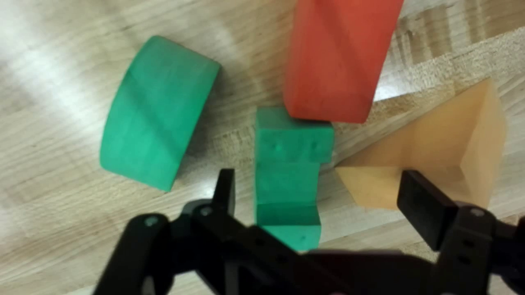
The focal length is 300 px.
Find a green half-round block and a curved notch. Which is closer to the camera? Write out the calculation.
Green half-round block: at (160, 115), depth ~ 13.6 cm
Curved notch: at (287, 184), depth ~ 17.0 cm
Comparison: 13.6 < 17.0
Answer: green half-round block
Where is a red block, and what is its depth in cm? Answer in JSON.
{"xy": [336, 61], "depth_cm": 12.8}
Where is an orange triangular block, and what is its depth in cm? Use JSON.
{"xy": [434, 139], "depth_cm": 15.9}
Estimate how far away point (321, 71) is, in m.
0.130
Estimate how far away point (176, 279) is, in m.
0.224
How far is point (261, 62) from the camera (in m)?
0.165
